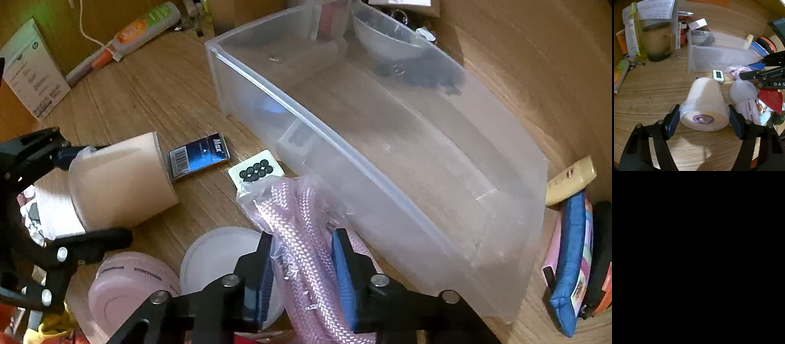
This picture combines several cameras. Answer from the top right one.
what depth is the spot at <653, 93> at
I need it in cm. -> around 15.6 cm
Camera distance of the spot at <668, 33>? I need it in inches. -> around 6.7 in
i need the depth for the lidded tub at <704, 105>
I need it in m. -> around 0.084 m
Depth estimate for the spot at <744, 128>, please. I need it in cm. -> around 6.2 cm
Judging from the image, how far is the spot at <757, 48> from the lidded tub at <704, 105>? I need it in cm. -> around 46.5 cm
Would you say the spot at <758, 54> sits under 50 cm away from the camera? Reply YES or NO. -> YES
